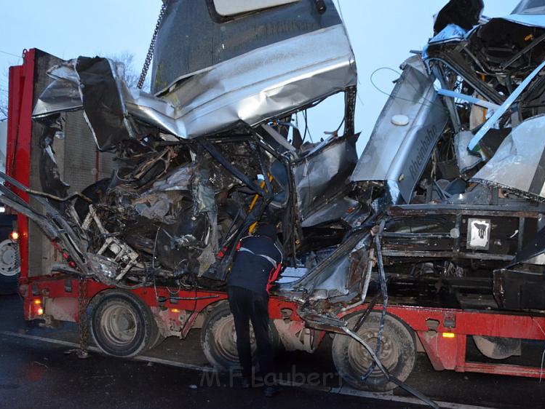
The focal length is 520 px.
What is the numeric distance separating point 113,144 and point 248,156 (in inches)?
50.8

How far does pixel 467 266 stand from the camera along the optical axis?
5172mm

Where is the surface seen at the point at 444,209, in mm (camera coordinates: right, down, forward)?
(1531, 42, 4610)

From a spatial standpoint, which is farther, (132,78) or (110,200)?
(132,78)

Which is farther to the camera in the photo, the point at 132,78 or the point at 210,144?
the point at 132,78

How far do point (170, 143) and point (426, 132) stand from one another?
269 centimetres

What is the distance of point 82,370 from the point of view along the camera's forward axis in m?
5.30

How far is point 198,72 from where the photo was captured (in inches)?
194

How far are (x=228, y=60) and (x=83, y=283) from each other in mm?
2897

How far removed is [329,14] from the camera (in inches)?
194

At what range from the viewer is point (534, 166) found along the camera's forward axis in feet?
14.2

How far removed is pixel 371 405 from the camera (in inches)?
176

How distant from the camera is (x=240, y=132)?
494cm

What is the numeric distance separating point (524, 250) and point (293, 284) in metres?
2.04

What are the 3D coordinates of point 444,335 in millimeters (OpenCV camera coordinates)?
(1564, 1189, 4727)

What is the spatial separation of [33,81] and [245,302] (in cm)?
342

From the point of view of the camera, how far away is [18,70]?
5818 millimetres

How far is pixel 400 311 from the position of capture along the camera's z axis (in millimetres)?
4740

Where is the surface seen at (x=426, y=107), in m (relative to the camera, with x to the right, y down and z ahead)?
(1.68, -1.06, 5.64)

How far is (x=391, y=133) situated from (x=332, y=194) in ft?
2.91

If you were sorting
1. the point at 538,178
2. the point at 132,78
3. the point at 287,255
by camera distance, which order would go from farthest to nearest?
the point at 132,78 > the point at 287,255 > the point at 538,178

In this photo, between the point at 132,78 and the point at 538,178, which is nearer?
the point at 538,178

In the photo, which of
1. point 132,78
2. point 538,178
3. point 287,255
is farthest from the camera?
point 132,78
